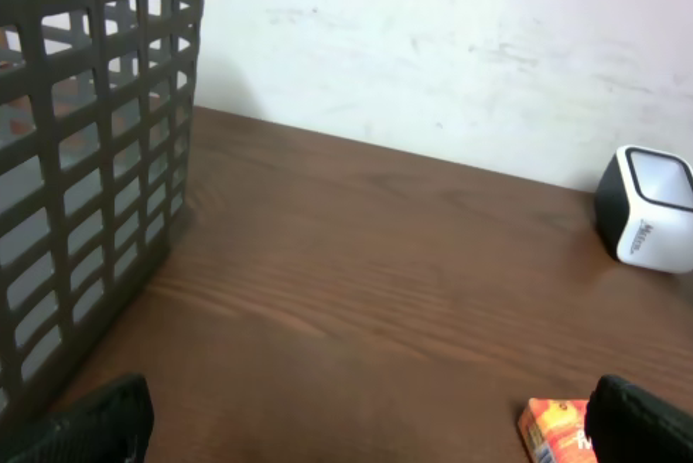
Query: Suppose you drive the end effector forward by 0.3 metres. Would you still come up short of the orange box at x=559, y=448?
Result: no
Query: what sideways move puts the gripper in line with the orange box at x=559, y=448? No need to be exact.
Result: right: 10 centimetres
